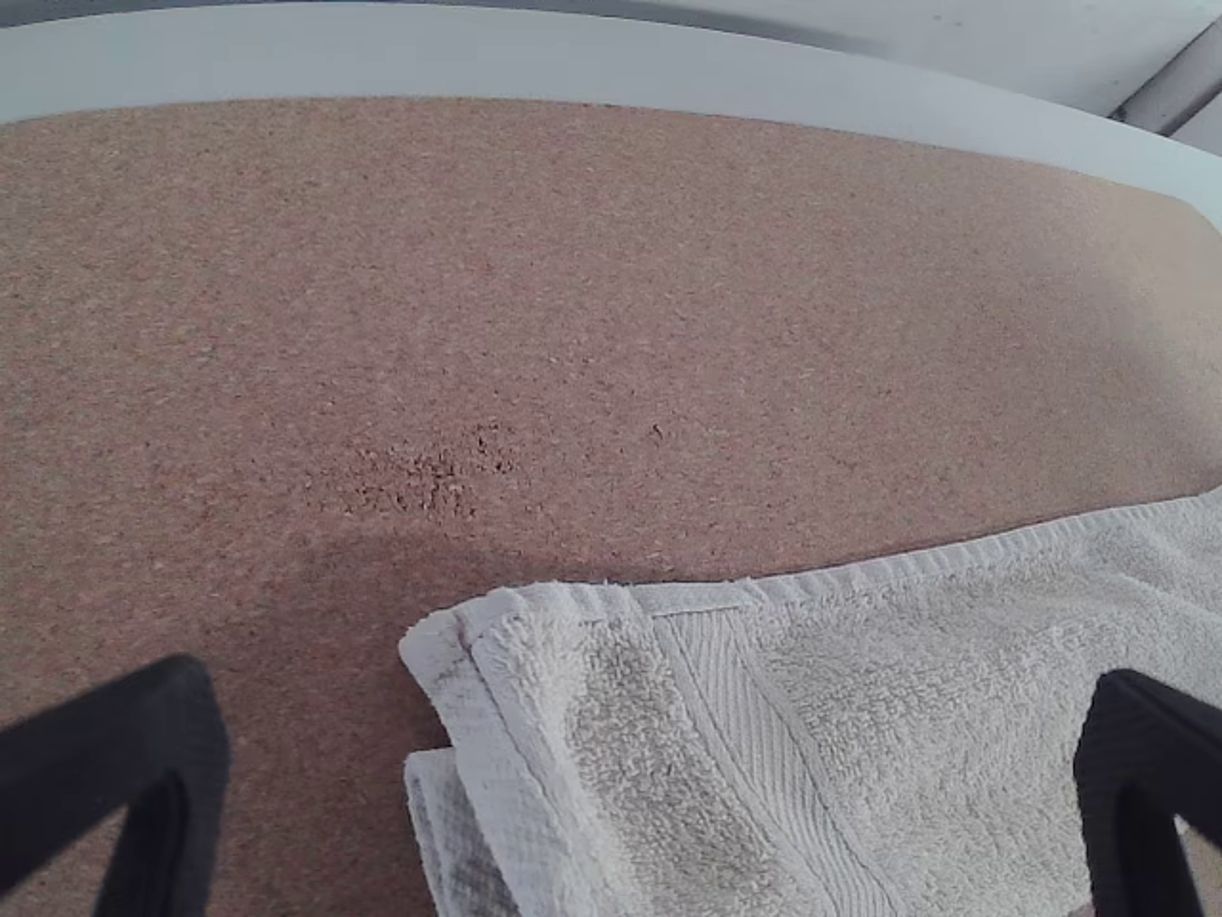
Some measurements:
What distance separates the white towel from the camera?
25.9 centimeters
